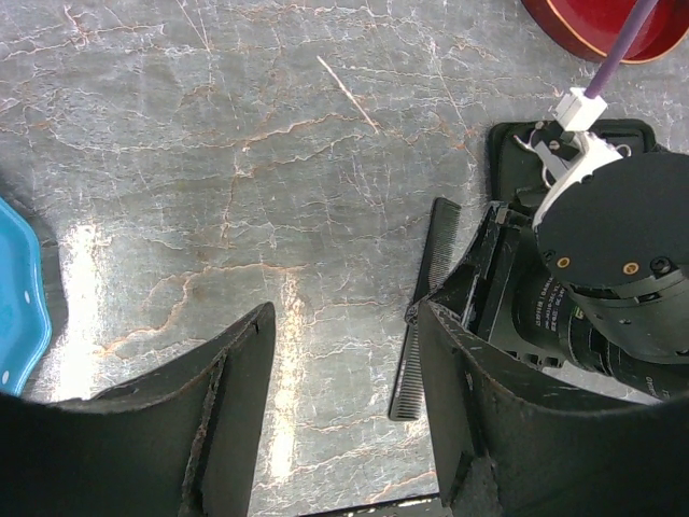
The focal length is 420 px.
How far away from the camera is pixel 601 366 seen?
203 millimetres

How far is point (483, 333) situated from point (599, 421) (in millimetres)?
208

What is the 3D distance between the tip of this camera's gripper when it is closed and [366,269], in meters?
0.174

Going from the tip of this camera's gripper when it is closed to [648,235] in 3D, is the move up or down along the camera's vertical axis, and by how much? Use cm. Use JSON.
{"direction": "up", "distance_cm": 2.6}

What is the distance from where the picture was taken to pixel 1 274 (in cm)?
21.5

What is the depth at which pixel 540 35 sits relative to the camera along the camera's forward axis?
38.8 centimetres

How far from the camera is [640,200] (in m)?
0.132

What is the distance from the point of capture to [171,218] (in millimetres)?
264

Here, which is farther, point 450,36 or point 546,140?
point 450,36

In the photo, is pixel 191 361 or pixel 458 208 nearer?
pixel 191 361

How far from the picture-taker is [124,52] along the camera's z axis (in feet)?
0.817

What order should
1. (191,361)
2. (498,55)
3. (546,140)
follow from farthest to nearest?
(498,55) → (546,140) → (191,361)

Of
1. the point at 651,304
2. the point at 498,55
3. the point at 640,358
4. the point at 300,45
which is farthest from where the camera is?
the point at 498,55

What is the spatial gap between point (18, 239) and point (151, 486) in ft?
0.702

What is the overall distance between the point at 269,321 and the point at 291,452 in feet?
0.673

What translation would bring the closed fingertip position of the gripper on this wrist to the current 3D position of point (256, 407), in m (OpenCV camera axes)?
(-0.025, 0.023, -0.030)

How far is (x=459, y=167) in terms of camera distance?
355mm

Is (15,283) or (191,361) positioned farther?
(15,283)

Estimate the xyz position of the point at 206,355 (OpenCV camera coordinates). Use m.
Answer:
(-0.033, 0.022, 0.096)

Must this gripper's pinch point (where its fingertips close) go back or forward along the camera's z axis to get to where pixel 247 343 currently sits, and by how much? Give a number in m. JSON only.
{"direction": "back", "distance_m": 0.041}

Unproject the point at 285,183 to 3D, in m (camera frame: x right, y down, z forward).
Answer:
(-0.045, -0.053, 0.294)

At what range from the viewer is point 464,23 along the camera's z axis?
0.351 meters

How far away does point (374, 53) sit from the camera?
318mm

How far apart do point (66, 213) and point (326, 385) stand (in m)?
0.202

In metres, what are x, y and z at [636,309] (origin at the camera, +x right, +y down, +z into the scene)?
(0.092, 0.016, 0.135)

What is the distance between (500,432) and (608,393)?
0.470 m

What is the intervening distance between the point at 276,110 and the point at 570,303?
8.58 inches
